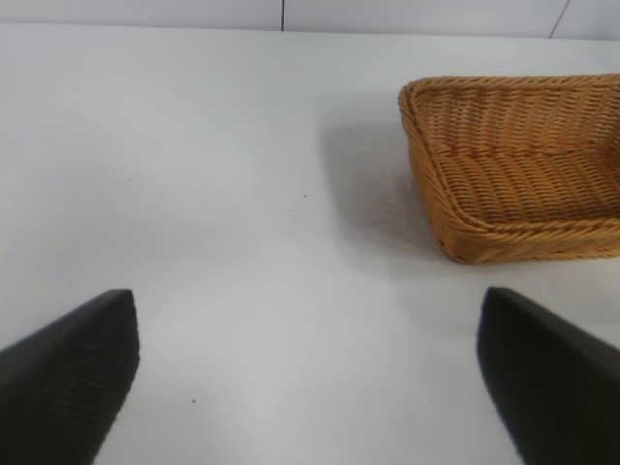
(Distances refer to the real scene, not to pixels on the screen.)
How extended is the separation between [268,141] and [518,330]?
460 millimetres

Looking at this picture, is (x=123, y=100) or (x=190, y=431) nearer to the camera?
(x=190, y=431)

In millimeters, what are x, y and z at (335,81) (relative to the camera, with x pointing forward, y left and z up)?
(620, -27, 171)

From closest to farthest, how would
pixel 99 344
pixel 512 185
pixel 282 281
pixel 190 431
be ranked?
pixel 99 344
pixel 190 431
pixel 282 281
pixel 512 185

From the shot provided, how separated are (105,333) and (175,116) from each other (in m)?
0.48

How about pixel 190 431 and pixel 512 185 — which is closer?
pixel 190 431

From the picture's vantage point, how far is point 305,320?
0.41 metres

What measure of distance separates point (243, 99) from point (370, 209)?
8.34 inches

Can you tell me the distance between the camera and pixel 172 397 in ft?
1.22

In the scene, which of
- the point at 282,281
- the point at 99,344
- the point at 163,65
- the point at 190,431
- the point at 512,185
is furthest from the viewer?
the point at 163,65

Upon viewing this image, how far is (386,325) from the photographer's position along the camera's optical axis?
1.371ft

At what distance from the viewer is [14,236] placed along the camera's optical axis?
1.448 feet

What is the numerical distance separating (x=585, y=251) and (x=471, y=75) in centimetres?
30.1

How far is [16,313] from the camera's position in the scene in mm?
400

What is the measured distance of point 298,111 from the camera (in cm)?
57.7

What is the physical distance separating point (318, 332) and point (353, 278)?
6.1 centimetres

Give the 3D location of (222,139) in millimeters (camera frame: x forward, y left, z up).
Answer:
(538, 99, 86)

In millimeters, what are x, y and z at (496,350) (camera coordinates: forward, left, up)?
(114, -42, -30)

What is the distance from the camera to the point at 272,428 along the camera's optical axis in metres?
0.36

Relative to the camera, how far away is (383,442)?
1.191 feet

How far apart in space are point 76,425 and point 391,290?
363 millimetres

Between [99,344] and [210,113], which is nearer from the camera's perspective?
[99,344]

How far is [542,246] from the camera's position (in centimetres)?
41.2
